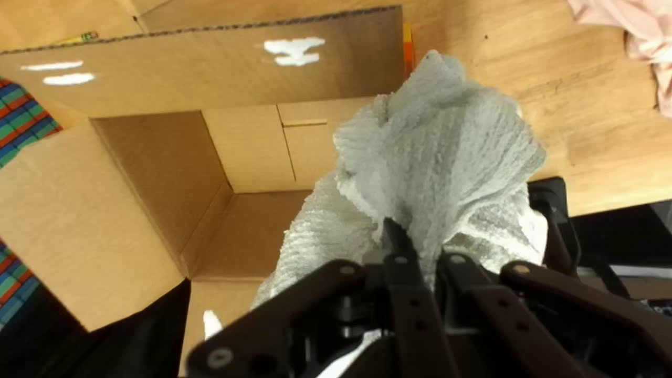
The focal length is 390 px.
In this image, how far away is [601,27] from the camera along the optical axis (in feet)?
1.283

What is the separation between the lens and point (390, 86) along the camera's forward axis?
0.262 m

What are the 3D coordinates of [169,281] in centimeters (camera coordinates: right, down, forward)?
(-19.7, 10.6, 45.2)

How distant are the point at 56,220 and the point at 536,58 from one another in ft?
1.649

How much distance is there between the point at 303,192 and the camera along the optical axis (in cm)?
57.0

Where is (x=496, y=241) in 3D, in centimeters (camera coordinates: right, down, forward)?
(6.6, 2.1, 16.1)

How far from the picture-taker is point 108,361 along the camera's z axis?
2.176ft

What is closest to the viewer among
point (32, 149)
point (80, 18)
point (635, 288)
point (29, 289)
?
point (32, 149)

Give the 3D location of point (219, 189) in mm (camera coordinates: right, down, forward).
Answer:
(-170, -2, 555)

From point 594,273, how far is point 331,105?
1057mm

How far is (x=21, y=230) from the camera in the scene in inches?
12.93

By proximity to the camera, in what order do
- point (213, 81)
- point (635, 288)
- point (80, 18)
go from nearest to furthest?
1. point (213, 81)
2. point (80, 18)
3. point (635, 288)

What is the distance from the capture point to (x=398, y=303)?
0.097 meters

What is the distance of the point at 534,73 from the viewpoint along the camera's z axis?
1.406ft

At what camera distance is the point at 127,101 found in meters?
0.294

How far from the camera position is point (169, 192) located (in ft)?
1.444

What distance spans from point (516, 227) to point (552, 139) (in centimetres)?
37.4

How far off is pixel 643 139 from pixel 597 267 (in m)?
0.841

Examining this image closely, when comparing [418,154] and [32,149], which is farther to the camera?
[32,149]

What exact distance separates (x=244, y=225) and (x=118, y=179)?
0.621 feet

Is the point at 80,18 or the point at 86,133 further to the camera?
the point at 80,18

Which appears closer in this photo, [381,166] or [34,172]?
[381,166]

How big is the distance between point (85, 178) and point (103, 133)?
1.73 inches
